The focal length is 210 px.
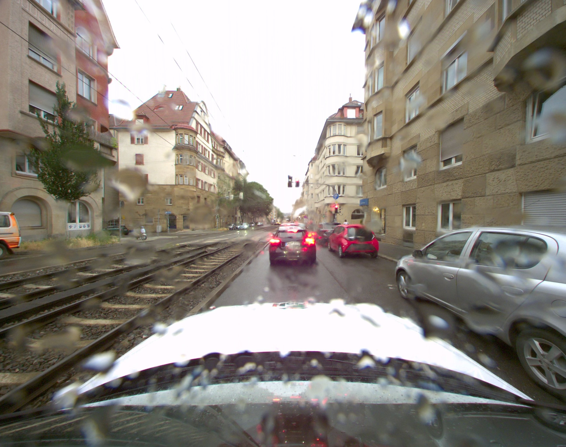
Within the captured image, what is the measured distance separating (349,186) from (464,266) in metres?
33.0

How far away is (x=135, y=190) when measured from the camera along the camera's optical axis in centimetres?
3445

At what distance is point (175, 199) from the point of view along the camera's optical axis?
34.5m

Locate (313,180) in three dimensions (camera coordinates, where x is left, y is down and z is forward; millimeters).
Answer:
(-7186, -11133, 56647)

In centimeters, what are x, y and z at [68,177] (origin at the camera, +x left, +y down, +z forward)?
(1249, -255, 1212)

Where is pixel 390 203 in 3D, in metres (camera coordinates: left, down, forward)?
(-6.87, -1.21, 14.03)

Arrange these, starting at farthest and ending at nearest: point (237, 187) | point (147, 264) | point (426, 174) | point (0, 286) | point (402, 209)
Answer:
1. point (237, 187)
2. point (402, 209)
3. point (426, 174)
4. point (147, 264)
5. point (0, 286)

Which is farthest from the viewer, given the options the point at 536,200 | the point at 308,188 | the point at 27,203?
the point at 308,188

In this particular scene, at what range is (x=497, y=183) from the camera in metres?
6.86

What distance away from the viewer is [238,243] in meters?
16.8

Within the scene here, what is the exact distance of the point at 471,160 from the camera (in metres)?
7.86

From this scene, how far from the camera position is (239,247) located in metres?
14.6

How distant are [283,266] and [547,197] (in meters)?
7.68

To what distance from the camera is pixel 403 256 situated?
14.4 feet

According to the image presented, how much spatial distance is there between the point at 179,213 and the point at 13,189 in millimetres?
22167

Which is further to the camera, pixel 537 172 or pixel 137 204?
pixel 137 204

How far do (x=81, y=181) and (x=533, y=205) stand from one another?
2035 centimetres

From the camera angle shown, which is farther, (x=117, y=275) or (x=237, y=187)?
(x=237, y=187)

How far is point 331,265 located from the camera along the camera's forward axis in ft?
24.9

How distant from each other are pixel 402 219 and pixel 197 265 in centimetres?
1143

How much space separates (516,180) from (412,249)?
5.42m

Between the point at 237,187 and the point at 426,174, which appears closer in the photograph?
the point at 426,174

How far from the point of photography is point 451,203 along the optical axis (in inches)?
354
